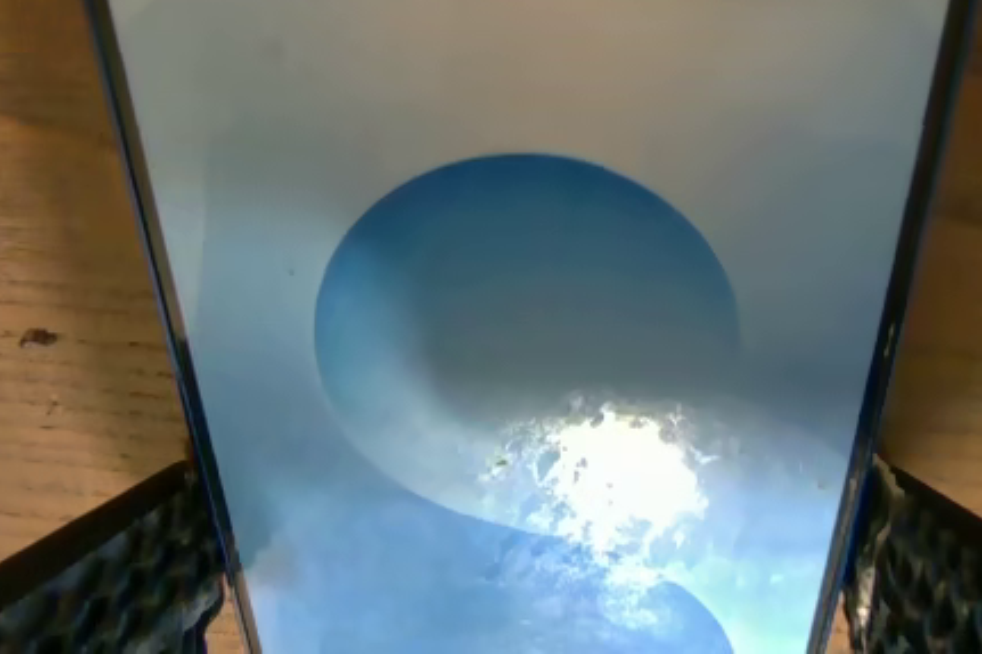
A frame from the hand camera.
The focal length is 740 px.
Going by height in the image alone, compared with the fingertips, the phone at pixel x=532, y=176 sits higher.
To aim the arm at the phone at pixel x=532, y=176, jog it 0.1 cm right and 4.8 cm up.
